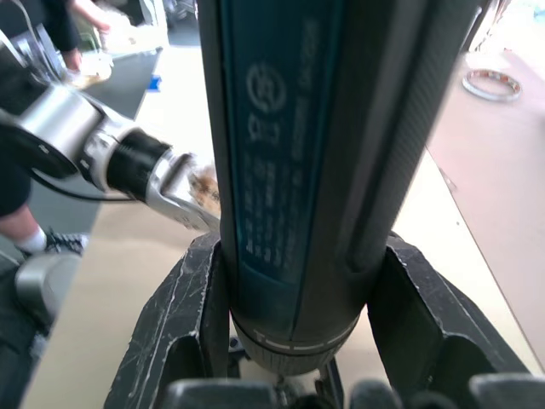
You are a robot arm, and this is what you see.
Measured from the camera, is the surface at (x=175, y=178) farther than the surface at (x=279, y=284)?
yes

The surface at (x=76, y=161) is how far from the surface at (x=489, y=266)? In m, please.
0.387 meters

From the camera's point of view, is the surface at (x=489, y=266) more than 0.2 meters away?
yes

